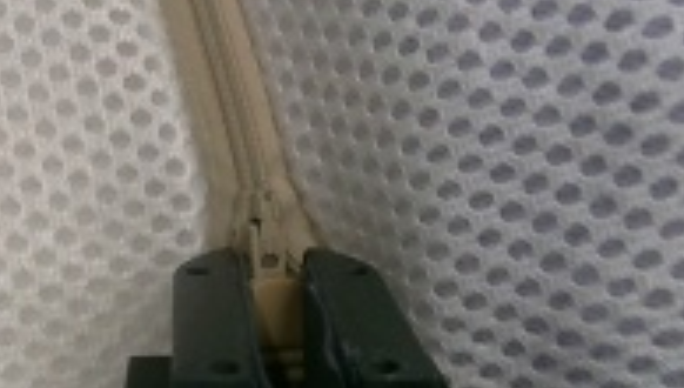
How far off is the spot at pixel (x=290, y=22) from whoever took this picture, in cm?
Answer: around 11.1 cm
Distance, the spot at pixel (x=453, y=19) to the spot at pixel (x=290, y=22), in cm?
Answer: around 2.3 cm
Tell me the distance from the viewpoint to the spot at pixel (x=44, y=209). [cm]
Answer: around 9.9 cm
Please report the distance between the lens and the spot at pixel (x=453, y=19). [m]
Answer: around 0.102 m
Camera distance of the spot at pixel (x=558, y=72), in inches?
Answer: around 3.9 in
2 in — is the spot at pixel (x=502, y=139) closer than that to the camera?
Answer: nope
